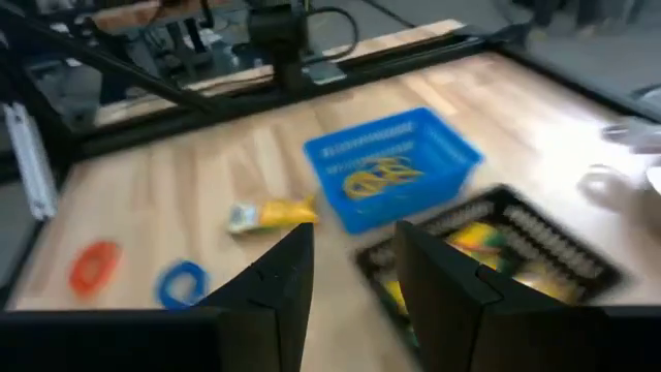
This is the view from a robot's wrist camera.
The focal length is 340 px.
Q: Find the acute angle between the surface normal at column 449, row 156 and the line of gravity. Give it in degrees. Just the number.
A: 78
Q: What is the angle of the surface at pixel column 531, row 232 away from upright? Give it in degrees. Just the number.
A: 13
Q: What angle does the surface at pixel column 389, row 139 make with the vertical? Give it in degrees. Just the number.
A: 11
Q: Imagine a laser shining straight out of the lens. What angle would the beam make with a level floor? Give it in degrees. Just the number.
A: 43
